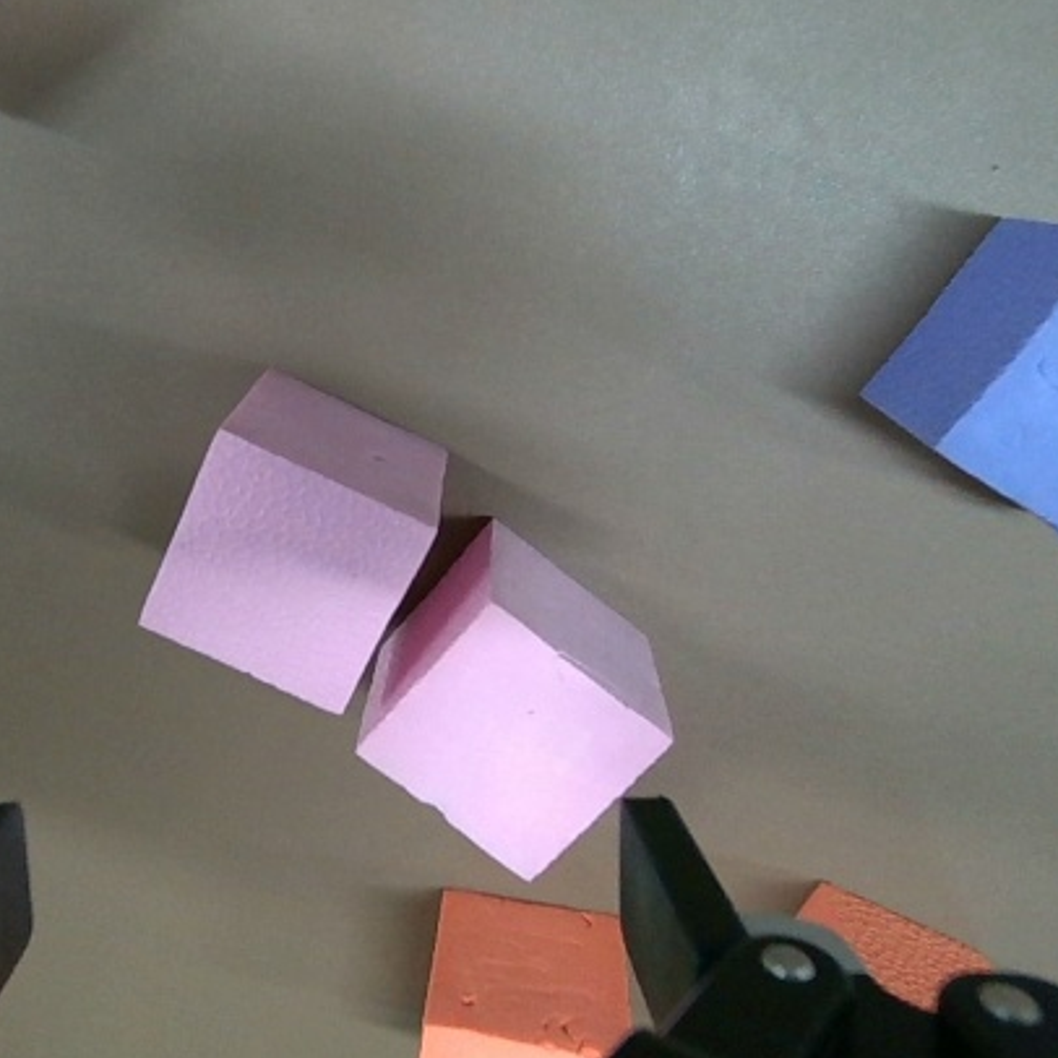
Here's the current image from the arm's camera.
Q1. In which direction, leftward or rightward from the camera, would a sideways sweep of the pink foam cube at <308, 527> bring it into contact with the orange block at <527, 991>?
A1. Rightward.

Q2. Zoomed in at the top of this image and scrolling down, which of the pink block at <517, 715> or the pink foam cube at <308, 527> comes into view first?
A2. The pink foam cube.

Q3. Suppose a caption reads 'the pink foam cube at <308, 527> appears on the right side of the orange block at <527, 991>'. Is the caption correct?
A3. No.

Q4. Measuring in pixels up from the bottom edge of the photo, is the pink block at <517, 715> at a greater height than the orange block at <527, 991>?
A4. Yes.

